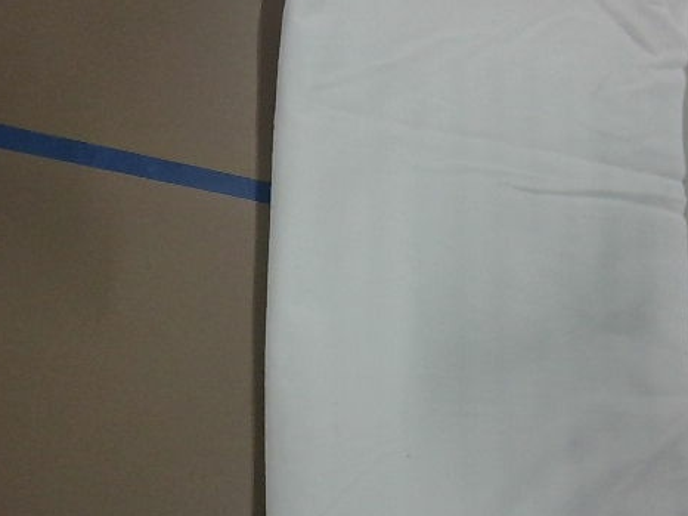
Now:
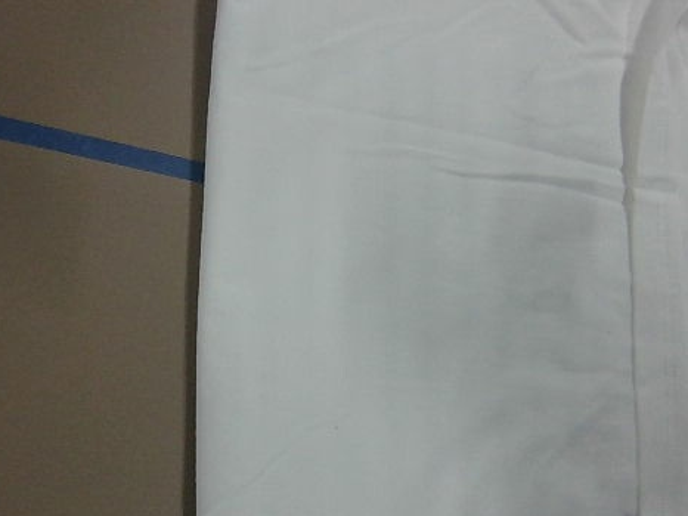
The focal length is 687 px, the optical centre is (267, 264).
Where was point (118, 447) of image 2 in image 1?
[188, 477]
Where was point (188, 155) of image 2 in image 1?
[251, 175]
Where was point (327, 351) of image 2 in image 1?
[397, 375]
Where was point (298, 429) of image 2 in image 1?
[370, 457]
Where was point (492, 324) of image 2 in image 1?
[565, 346]
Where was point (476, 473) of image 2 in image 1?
[551, 502]
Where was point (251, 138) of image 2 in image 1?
[318, 156]
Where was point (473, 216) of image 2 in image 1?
[544, 234]
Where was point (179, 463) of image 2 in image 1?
[249, 493]
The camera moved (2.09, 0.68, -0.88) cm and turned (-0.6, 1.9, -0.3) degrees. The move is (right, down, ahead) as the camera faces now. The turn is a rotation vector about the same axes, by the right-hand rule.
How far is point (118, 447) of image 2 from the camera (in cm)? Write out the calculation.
Same point in image 1: (188, 477)
Lens distortion: small
Without the rotation = (188, 477) rotated by (0.6, -1.9, 0.3) degrees = (164, 470)
Shift in x = 164 - 118 = 46 px
Pixels from centre = 164 - 267 = -103 px
Depth = (focal length * move right - pixels from centre * move ahead) / shift = (687 * 2.09 - (-103) * (-0.88)) / 46 = (1435.83 - 90.64) / 46 = 1345.19 / 46 = 29.2 cm
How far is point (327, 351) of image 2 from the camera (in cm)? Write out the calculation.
Same point in image 1: (397, 375)
Lens distortion: small
Without the rotation = (397, 375) rotated by (0.6, -1.9, 0.3) degrees = (373, 368)
Shift in x = 373 - 327 = 46 px
Pixels from centre = 373 - 267 = 106 px
Depth = (focal length * move right - pixels from centre * move ahead) / shift = (687 * 2.09 - 106 * (-0.88)) / 46 = (1435.83 - (-93.28)) / 46 = 1529.11 / 46 = 33.2 cm
